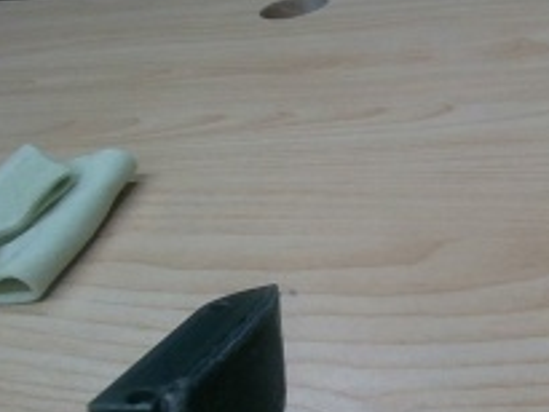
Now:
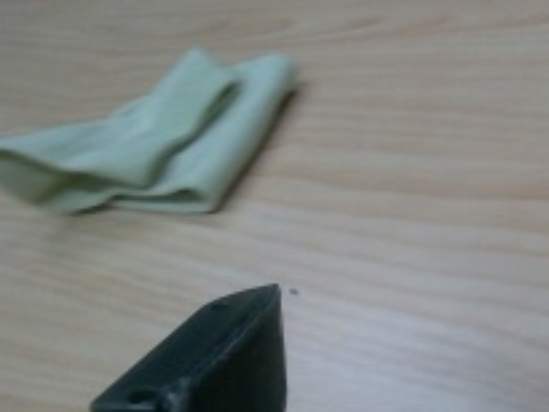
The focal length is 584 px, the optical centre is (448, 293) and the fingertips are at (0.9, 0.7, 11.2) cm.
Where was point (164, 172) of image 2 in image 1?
out of view
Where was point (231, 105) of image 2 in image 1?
[65, 197]
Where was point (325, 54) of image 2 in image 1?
[168, 149]
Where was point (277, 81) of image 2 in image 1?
[114, 174]
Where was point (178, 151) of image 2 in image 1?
[3, 242]
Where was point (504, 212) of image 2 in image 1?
[326, 280]
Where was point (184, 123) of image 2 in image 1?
[12, 216]
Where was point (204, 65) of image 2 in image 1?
[37, 161]
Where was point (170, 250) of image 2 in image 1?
out of view
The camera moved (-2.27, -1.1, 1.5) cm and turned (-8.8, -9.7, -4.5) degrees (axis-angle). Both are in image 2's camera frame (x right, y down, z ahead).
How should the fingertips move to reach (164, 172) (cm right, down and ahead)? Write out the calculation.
Match in image 1: out of view, so can't triangulate
Depth by eye ≈ 21.4 cm
Right of the camera = (x - centre x) · depth / focal length = (164 - 448) · 21.4 / 584 = -10.4 cm
Down from the camera = (y - centre y) · depth / focal length = (172 - 293) · 21.4 / 584 = -4.4 cm
Offset = (right, down, depth) - fingertips = (-10.4, -4.4, 21.4) - (0.9, 0.7, 11.2) = (-11.3, -5.1, 10.2) cm
Would the fingertips close on that exact spot? no
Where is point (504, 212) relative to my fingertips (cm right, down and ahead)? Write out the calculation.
Match in image 1: (326, 280)
Lens distortion: small
Without the rotation = (326, 280) rotated by (8.8, 9.7, 4.5) degrees = (430, 185)
Parallax in x = 430 - 504 = -74 px
Pixels from centre = 430 - 448 = -18 px
Depth = (focal length · move right - pixels from centre · move ahead) / parallax = (584 · (-2.27) - (-18) · 1.5) / (-74) = (-1325.68 - (-27)) / (-74) = -1298.68 / (-74) = 17.5 cm
Right of the camera = (x - centre x) · depth / focal length = (504 - 448) · 17.5 / 584 = 1.7 cm
Down from the camera = (y - centre y) · depth / focal length = (212 - 293) · 17.5 / 584 = -2.4 cm
Offset = (right, down, depth) - fingertips = (1.7, -2.4, 17.5) - (0.9, 0.7, 11.2) = (0.8, -3.1, 6.3) cm
Would the fingertips close on that exact spot? no
